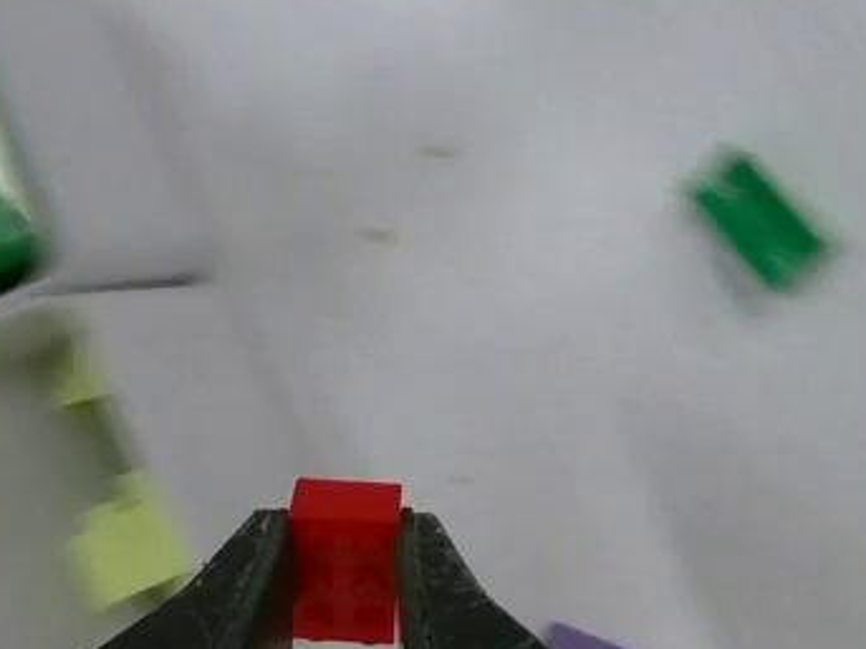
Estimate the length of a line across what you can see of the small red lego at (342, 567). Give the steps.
Actual size ~ 2.3 cm
Edges: (340, 639), (345, 480)
Size in the image = sqrt((345 - 340)**2 + (639 - 480)**2) = 159 px
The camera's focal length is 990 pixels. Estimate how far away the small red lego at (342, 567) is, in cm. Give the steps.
Distance from the camera = focal length * actual size / size in the image = 990 * 2.3 / 159 = 14.3 cm
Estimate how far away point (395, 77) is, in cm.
24.9
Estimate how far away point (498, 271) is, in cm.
25.0
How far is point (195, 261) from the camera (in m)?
0.282
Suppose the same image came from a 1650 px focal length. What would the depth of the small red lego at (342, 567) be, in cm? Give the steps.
Distance from the camera = focal length * actual size / size in the image = 1650 * 2.3 / 159 = 23.9 cm
